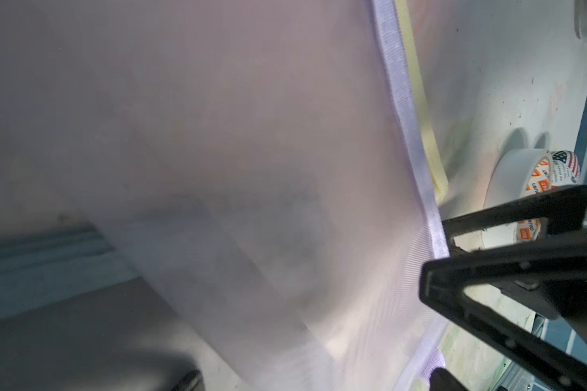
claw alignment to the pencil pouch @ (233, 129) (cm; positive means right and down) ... [-3, -7]
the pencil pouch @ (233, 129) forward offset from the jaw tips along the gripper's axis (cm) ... 2
